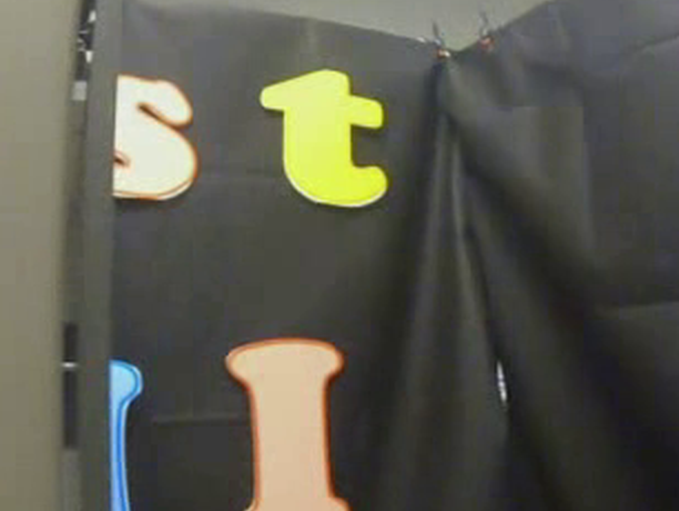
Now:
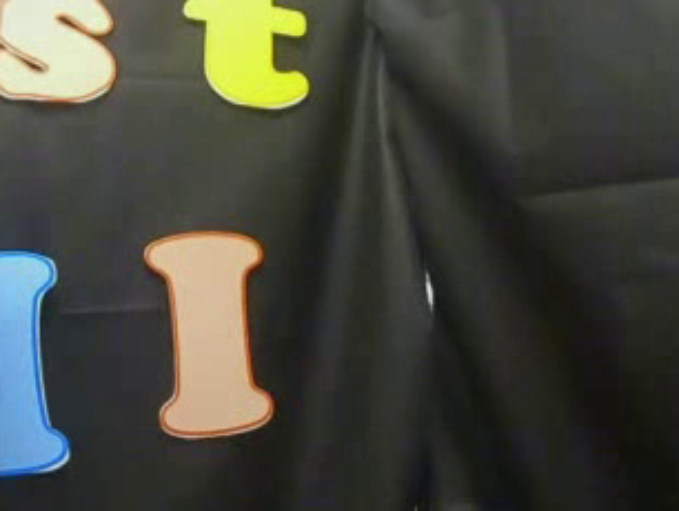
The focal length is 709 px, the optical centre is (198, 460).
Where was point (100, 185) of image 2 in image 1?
[184, 288]
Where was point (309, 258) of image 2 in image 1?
[386, 366]
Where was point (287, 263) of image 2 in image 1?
[365, 371]
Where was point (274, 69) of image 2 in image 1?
[352, 164]
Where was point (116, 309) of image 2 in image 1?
[199, 418]
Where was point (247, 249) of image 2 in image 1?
[327, 357]
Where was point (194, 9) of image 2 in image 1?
[271, 98]
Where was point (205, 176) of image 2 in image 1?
[285, 279]
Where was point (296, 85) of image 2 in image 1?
[374, 182]
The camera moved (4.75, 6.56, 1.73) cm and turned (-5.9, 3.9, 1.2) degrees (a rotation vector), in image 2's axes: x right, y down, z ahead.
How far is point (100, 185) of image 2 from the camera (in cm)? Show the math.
Same point in image 1: (184, 288)
Lens distortion: too large to triangulate
Estimated depth ≈ 95.0 cm
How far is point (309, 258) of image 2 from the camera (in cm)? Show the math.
Same point in image 1: (386, 366)
Lens distortion: too large to triangulate
Estimated depth ≈ 109.6 cm
